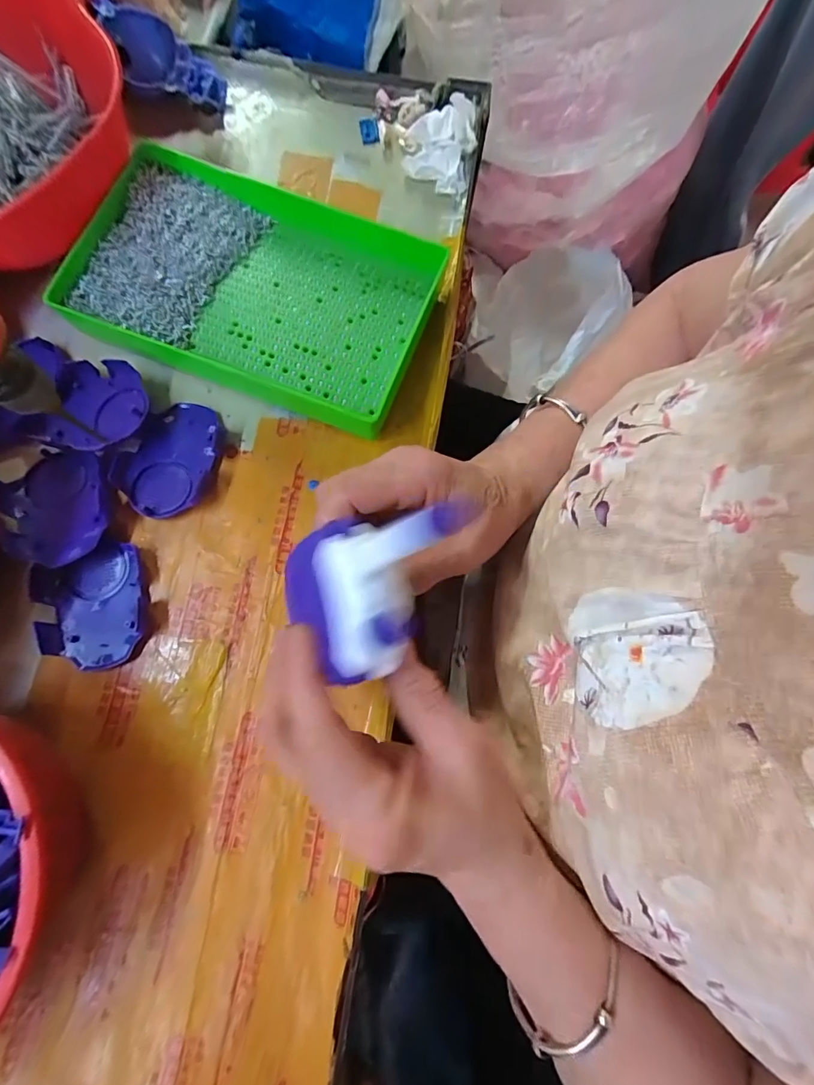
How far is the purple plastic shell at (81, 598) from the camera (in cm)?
28.8
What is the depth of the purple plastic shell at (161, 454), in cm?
30.7
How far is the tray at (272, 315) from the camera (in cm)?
32.1
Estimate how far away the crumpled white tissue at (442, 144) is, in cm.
35.9
